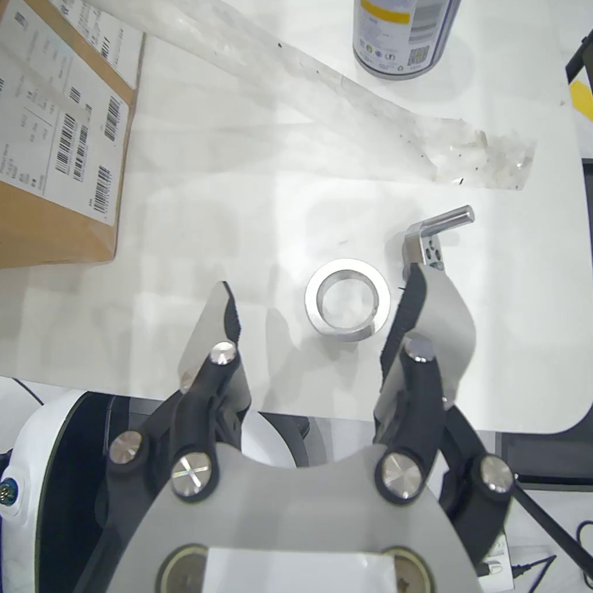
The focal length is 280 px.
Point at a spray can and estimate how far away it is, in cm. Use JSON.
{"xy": [402, 26], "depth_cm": 14.8}
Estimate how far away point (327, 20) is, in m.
0.20
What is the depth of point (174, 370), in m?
0.19
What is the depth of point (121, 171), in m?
0.20
